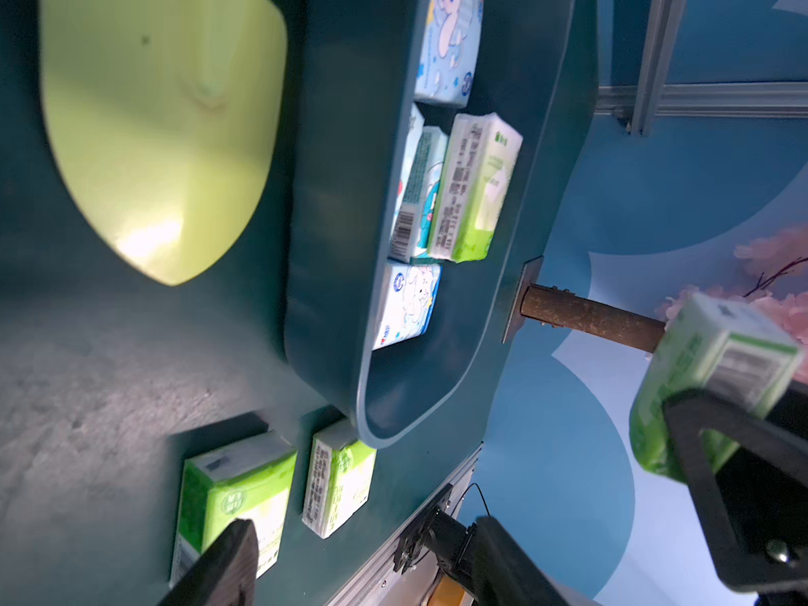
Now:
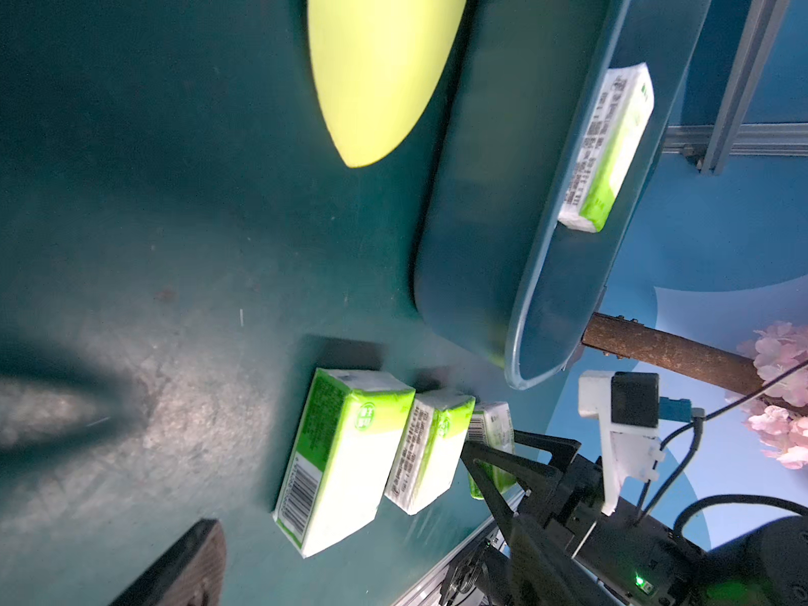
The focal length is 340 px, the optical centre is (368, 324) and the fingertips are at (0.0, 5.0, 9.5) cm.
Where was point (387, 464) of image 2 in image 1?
[277, 520]
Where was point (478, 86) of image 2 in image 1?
[308, 178]
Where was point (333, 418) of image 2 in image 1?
[201, 509]
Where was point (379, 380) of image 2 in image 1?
[256, 453]
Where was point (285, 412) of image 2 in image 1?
[160, 503]
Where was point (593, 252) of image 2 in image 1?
[481, 276]
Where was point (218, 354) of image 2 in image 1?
[59, 493]
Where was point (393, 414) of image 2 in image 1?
[271, 484]
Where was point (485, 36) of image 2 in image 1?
[310, 125]
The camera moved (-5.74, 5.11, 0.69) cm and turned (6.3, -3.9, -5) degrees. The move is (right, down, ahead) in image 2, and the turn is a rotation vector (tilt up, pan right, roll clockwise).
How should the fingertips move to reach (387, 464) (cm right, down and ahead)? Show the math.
In image 1: (277, 520)
Lens distortion: small
With the camera's turn undone = (277, 520) rotated by (-6.3, 3.9, 5) degrees = (277, 561)
Shift in x = 277 - 387 = -110 px
Pixels from centre = 277 - 368 = -91 px
Depth = (focal length · move right - pixels from centre · move ahead) / shift = (340 · (-5.74) - (-91) · 0.69) / (-110) = (-1951.6 - (-62.79)) / (-110) = -1888.81 / (-110) = 17.2 cm
Right of the camera ≈ 1.0 cm
Down from the camera ≈ 6.6 cm
From the fingertips = (right, down, depth) - fingertips = (1.0, 6.6, 17.2) - (0.0, 5.0, 9.5) = (1.0, 1.6, 7.7) cm
Between the fingers? no
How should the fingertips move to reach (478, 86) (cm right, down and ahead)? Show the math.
In image 1: (308, 178)
Lens distortion: small
With the camera's turn undone = (308, 178) rotated by (-6.3, 3.9, 5) degrees = (344, 218)
Shift in x = 344 - 478 = -134 px
Pixels from centre = 344 - 368 = -24 px
Depth = (focal length · move right - pixels from centre · move ahead) / shift = (340 · (-5.74) - (-24) · 0.69) / (-134) = (-1951.6 - (-16.56)) / (-134) = -1935.04 / (-134) = 14.4 cm
Right of the camera ≈ 4.7 cm
Down from the camera ≈ -9.5 cm
From the fingertips = (right, down, depth) - fingertips = (4.7, -9.5, 14.4) - (0.0, 5.0, 9.5) = (4.7, -14.5, 4.9) cm
Between the fingers? no
